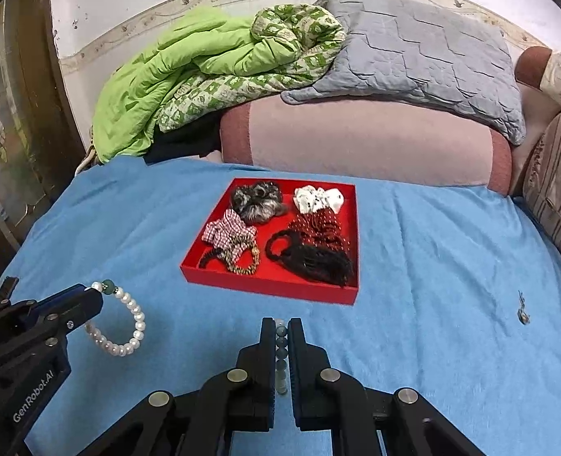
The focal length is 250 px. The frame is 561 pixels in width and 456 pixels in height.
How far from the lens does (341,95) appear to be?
0.53 metres

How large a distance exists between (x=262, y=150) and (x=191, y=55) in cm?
33.4

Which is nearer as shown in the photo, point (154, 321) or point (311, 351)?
point (311, 351)

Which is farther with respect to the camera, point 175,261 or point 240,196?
point 240,196

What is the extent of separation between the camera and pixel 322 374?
0.240 feet

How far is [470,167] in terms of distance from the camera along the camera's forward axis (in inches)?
19.13

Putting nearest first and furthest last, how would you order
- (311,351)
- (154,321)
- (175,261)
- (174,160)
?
1. (311,351)
2. (154,321)
3. (175,261)
4. (174,160)

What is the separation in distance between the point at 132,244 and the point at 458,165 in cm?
73.6

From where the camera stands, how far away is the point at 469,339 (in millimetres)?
234

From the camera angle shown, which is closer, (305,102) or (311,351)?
(311,351)

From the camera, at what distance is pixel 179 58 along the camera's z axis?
0.52m

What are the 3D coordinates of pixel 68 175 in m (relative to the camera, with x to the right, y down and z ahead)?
(-1.020, -0.297, 0.887)

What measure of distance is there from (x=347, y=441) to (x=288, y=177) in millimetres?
555

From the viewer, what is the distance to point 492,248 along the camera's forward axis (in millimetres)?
345

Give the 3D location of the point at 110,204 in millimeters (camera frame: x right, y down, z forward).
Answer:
(-414, -70, 516)

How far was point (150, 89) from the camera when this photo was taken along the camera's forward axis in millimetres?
580

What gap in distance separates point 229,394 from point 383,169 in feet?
1.94

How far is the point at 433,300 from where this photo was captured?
29.0 centimetres

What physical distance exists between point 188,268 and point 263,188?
18.8cm

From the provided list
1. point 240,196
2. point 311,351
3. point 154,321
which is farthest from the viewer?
point 240,196

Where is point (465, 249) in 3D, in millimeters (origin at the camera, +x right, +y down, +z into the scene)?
(320, 27, 349)

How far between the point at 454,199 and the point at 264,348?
0.56 m

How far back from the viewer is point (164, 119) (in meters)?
0.63
